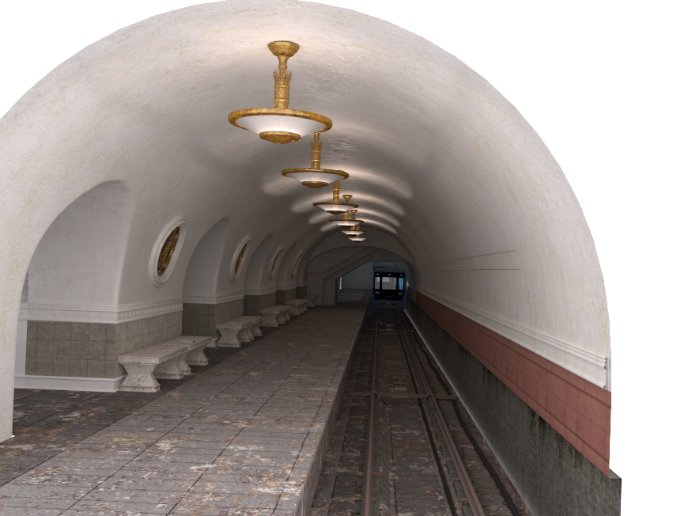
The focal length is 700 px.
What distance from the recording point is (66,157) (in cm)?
711

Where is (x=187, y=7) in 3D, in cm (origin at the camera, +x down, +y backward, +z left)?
(-202, -571, 126)

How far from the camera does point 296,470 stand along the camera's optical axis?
6.44 metres

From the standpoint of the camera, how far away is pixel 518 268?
878cm

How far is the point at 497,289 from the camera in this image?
421 inches

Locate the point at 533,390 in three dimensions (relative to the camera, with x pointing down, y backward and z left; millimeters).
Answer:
(1561, -8200, -2233)

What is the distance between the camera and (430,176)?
11.3 m

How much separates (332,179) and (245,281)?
12288 millimetres

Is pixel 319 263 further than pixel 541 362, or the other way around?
pixel 319 263

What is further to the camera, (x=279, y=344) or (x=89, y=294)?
(x=279, y=344)

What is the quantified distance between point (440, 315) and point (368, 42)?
49.7 feet

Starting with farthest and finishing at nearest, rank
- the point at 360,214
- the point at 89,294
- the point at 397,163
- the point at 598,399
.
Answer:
1. the point at 360,214
2. the point at 397,163
3. the point at 89,294
4. the point at 598,399

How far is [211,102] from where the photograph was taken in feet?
27.4

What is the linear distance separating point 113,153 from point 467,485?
588cm

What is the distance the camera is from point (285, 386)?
36.1ft

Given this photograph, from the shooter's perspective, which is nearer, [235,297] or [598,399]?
[598,399]

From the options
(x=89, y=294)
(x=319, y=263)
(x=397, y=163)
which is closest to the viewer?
(x=89, y=294)

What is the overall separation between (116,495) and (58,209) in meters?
3.37

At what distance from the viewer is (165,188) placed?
10227 millimetres

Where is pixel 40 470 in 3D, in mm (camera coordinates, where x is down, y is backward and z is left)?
(1863, -6215, 2658)

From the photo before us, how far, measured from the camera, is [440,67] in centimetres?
605

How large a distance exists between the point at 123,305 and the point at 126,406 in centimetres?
178

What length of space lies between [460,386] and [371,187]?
5.33 meters
